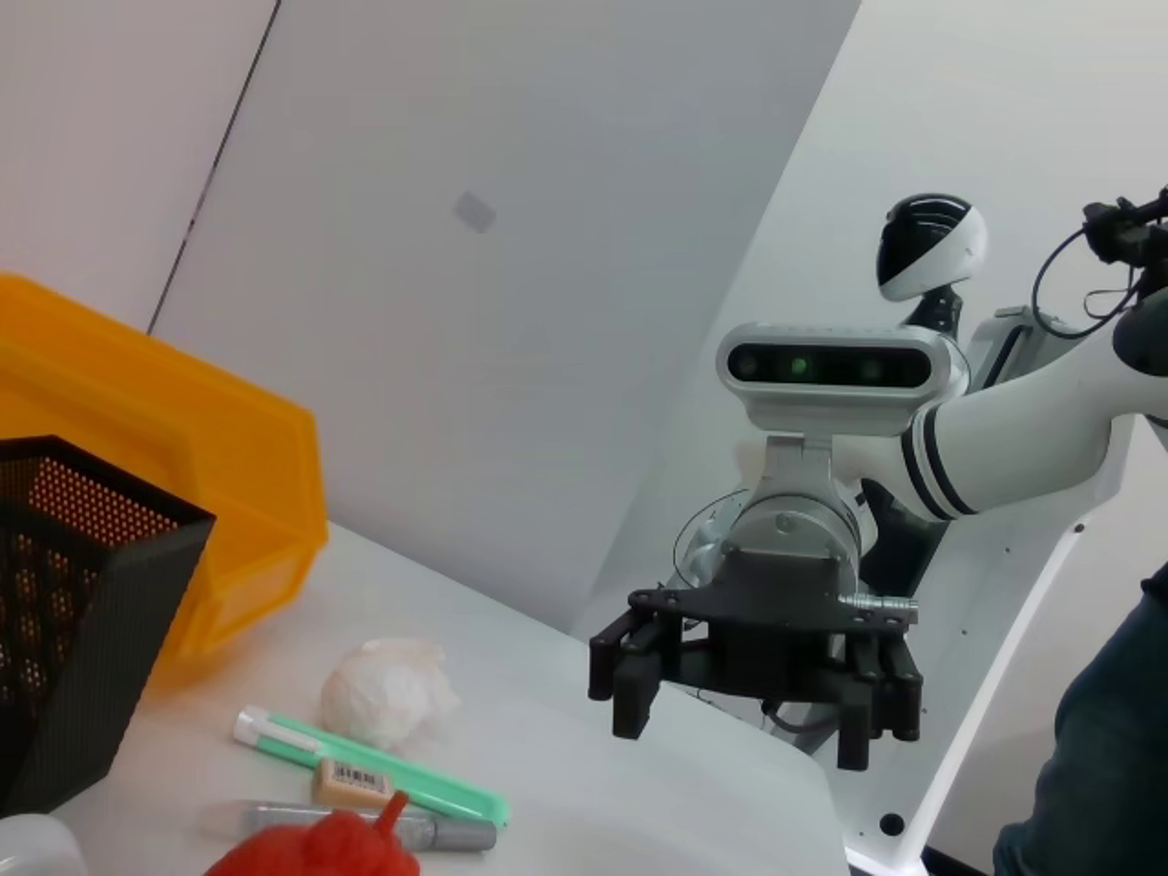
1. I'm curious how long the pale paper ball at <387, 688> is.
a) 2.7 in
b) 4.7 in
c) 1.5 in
a
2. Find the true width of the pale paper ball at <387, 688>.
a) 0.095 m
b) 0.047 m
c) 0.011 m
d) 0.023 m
b
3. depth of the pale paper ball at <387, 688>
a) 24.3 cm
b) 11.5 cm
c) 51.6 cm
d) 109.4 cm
c
